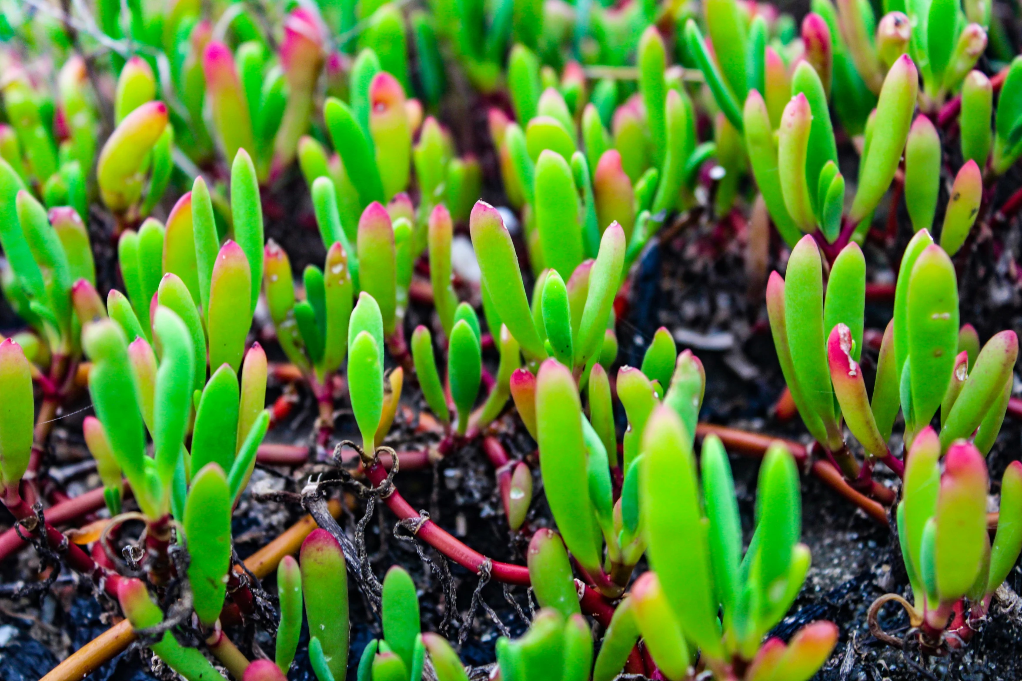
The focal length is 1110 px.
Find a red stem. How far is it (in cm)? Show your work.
Position in the image: (472, 554)
Opposite edges: (366, 475), (609, 622)
Apparent size = √((609 − 366)² + (622 − 475)²) = 284 px
Physical size ≈ 3.2 cm
Depth = focal length × physical size ÷ apparent size = 1110 × 3.2 ÷ 284 = 12.5 cm
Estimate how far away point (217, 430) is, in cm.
11.2
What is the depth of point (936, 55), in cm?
14.9
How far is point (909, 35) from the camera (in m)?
0.15
